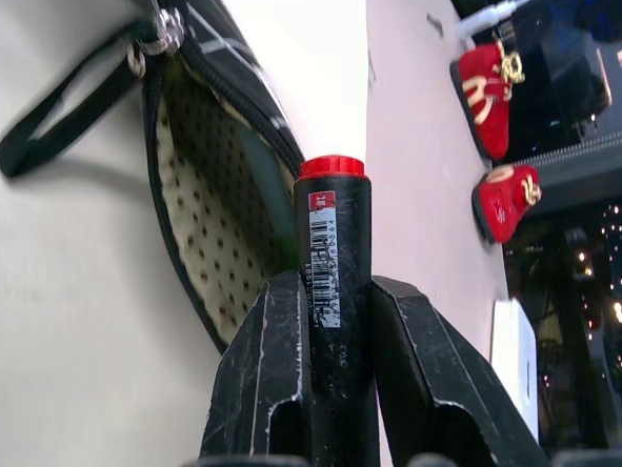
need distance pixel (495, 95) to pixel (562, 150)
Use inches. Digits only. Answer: 15.8
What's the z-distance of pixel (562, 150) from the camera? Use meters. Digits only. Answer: 0.910
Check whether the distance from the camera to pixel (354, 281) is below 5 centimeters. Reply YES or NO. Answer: NO
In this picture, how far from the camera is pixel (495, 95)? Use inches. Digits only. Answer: 24.3
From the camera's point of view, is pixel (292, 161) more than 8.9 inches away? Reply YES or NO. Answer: NO
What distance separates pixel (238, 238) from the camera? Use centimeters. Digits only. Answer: 16.2
